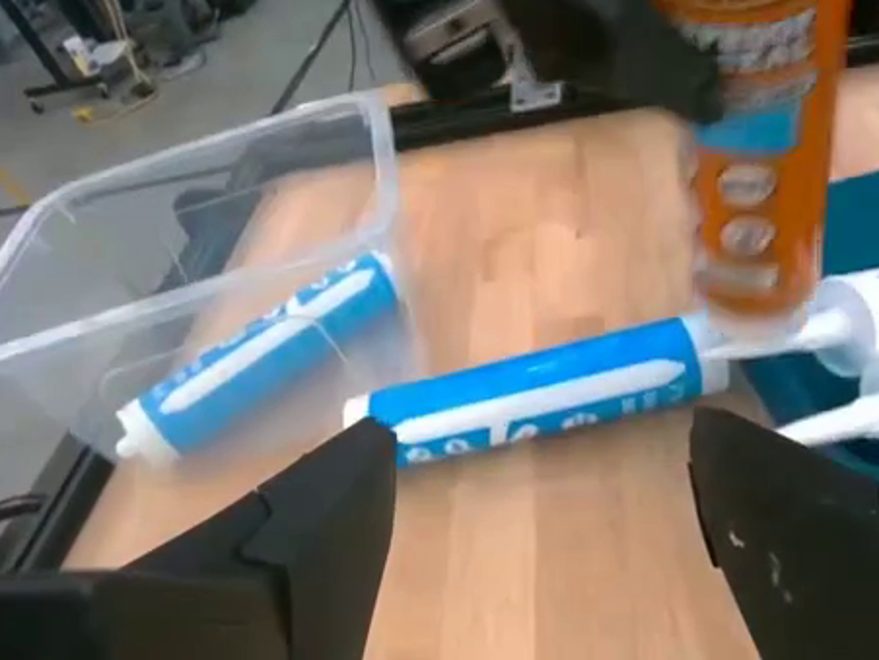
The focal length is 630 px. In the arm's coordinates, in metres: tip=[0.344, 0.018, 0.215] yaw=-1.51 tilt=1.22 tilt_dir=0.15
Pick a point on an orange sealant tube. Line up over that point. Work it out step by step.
Orange sealant tube: at (757, 137)
Spot straight below the gripper: below the picture
Gap right in the picture ≈ 0.063 m
Gap up in the picture ≈ 0.080 m
Picture right, in the arm's axes = (cos(yaw), sin(yaw)) = (cos(-1.51), sin(-1.51)) = (0.061, -0.998)
Picture up, in the arm's axes = (-sin(yaw), cos(yaw)) = (0.998, 0.061)
Move = gap right · picture right + gap up · picture up = 0.063 · (0.061, -0.998) + 0.080 · (0.998, 0.061) = (0.084, -0.058) m
Goal = tip + move = (0.344, 0.018) + (0.084, -0.058) = (0.428, -0.040) m
Distance to move = √(0.084² + (-0.058)²) = 0.102 m
Already lined up (within 0.02 m)? 0.102 ≥ 0.02, so no
